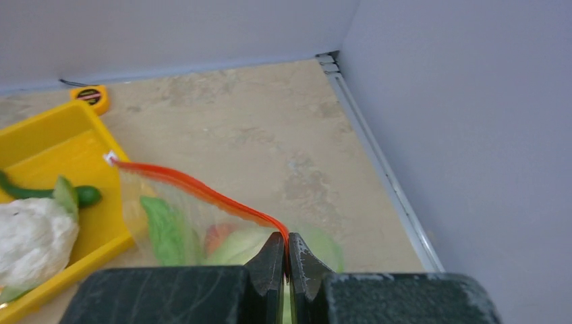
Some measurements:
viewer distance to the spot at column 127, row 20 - 49.2 cm
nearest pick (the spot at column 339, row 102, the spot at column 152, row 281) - the spot at column 152, row 281
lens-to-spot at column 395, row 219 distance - 52.2 cm
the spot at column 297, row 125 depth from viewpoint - 58.3 cm
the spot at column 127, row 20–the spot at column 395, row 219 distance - 57.8 cm
